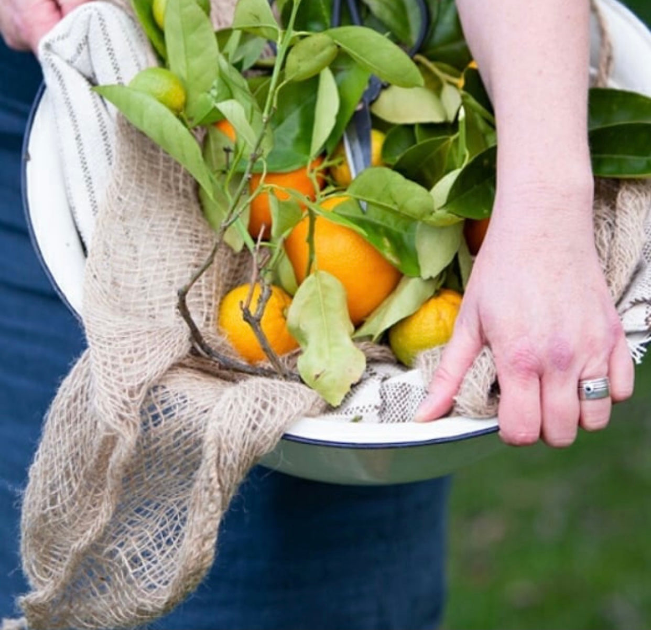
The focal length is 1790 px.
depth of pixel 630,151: 102 cm
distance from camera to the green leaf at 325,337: 100 cm
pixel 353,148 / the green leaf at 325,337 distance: 13 cm
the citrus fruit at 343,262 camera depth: 102 cm
